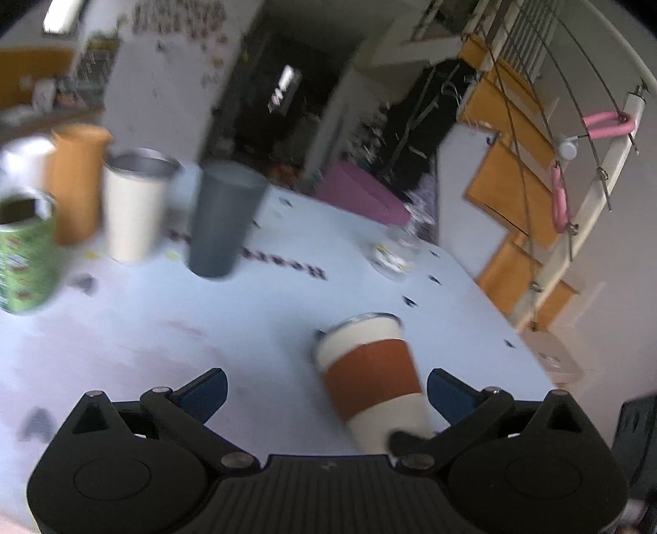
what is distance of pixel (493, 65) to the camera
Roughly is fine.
About 30 inches.
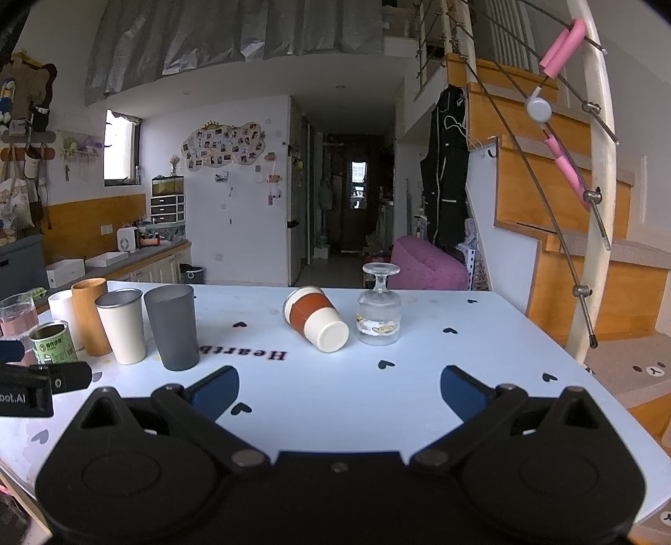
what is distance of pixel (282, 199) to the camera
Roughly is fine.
About 112 inches.
